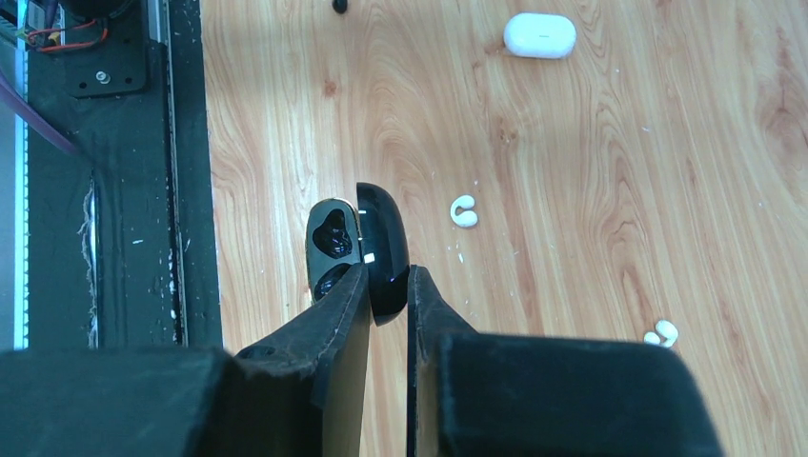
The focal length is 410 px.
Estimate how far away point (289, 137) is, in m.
0.375
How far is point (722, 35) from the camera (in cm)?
40.9
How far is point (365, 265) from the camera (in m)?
0.139
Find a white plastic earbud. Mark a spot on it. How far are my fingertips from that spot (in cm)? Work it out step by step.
Where the fingertips would meet: pixel (383, 275), depth ≈ 14.9 cm
White plastic earbud: pixel (464, 219), depth ≈ 35.9 cm
Forward = object depth - fingertip depth = 35.9 - 14.9 = 21.0 cm
Right of the fingertips ≈ 6.3 cm
Down from the fingertips ≈ -2.4 cm
Straight-line distance = √(forward² + right² + down²) = √(21.0² + 6.3² + (-2.4)²) = 22.1 cm
